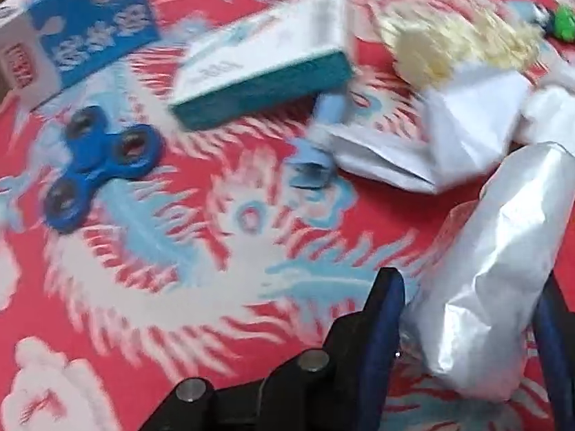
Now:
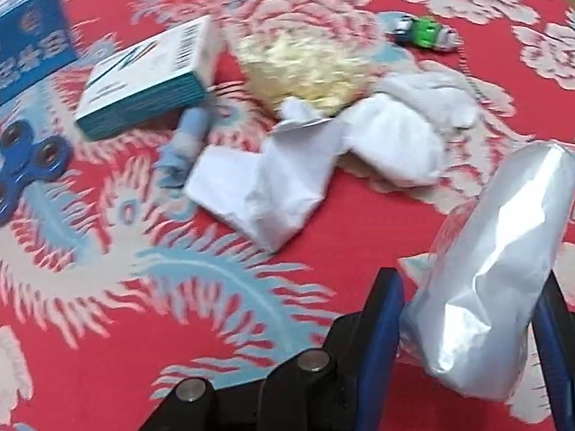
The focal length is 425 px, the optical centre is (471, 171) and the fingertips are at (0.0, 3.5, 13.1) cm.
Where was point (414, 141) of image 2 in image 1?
out of view
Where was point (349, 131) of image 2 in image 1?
[529, 127]
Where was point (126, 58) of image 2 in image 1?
[235, 36]
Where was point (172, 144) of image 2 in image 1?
[309, 136]
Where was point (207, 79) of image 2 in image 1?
[351, 59]
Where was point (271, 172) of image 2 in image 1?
[452, 164]
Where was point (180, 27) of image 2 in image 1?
[303, 2]
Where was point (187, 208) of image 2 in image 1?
[331, 213]
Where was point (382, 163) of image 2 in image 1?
[569, 165]
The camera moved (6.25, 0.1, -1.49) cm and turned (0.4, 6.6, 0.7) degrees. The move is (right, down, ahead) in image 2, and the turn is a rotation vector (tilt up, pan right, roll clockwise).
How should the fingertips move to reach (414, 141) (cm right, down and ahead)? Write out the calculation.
Match in image 1: out of view, so can't triangulate
Depth ≈ 20.2 cm
Right of the camera = (x - centre x) · depth / focal length = (414 - 471) · 20.2 / 425 = -2.7 cm
Down from the camera = (y - centre y) · depth / focal length = (141 - 171) · 20.2 / 425 = -1.4 cm
Offset = (right, down, depth) - fingertips = (-2.7, -1.4, 20.2) - (0.0, 3.5, 13.1) = (-2.7, -4.9, 7.1) cm
Between the fingers? no
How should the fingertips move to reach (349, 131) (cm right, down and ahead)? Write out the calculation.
Match in image 1: (529, 127)
Lens distortion: small
With the camera's turn undone = (529, 127) rotated by (-0.4, -6.6, -0.7) degrees = (479, 130)
Parallax in x = 479 - 349 = 130 px
Pixels from centre = 479 - 471 = 8 px
Depth = (focal length · move right - pixels from centre · move ahead) / parallax = (425 · 6.25 - 8 · (-1.49)) / 130 = (2656.25 - (-11.92)) / 130 = 2668.17 / 130 = 20.5 cm
Right of the camera ≈ -6.1 cm
Down from the camera ≈ -2.0 cm
Offset = (right, down, depth) - fingertips = (-6.1, -2.0, 20.5) - (0.0, 3.5, 13.1) = (-6.1, -5.5, 7.4) cm
Between the fingers? no
